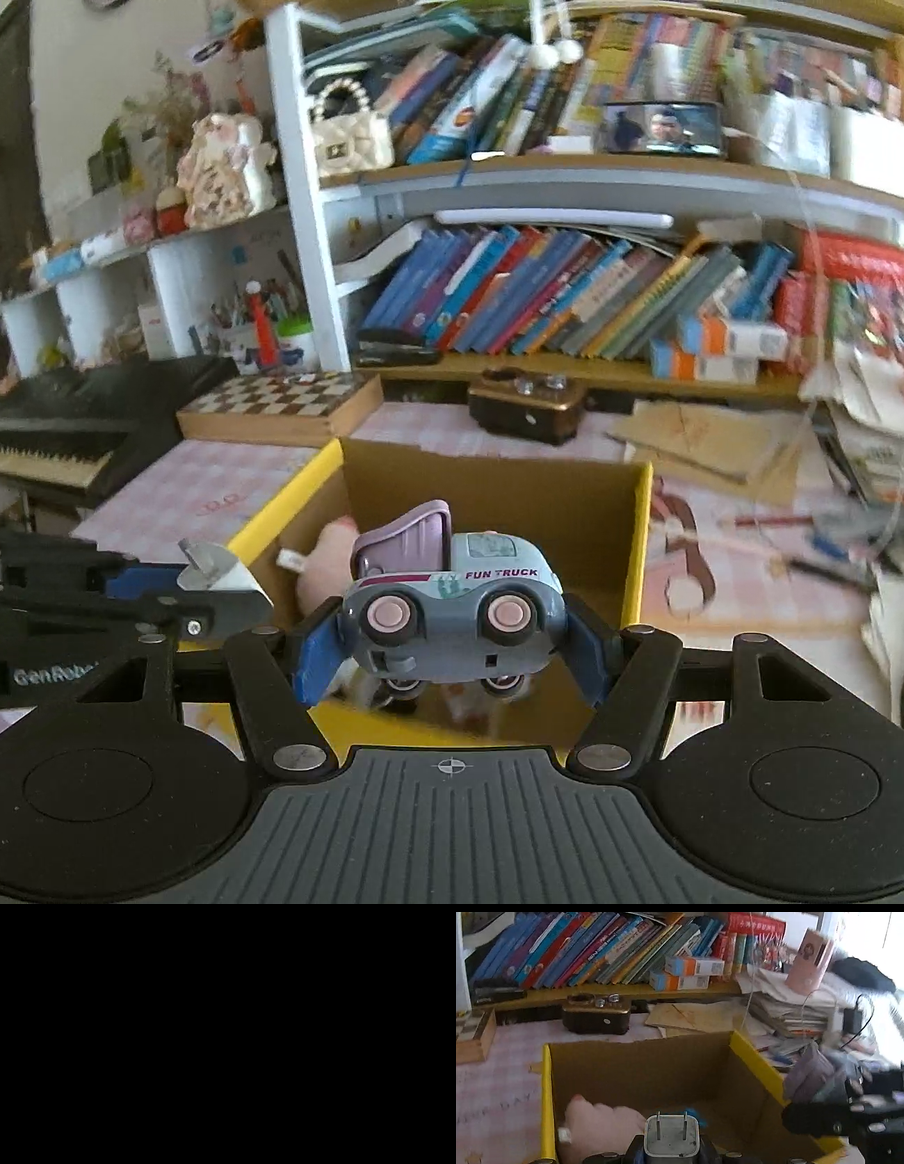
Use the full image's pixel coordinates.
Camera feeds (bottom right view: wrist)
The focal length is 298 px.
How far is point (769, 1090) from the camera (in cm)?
31.3
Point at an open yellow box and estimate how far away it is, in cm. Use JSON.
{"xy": [760, 1062], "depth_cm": 32.9}
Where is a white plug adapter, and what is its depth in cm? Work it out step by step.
Position in the image: (672, 1149)
Edges: (643, 1148), (700, 1149)
Apparent span = √((700 − 643)² + (1149 − 1148)²) = 57 px
Actual span ≈ 2.4 cm
Depth = focal length × actual span / apparent span = 298 × 2.4 / 57 = 12.5 cm
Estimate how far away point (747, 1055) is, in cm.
35.1
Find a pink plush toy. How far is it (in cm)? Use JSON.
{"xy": [601, 1124], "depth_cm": 28.0}
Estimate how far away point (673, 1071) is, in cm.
37.7
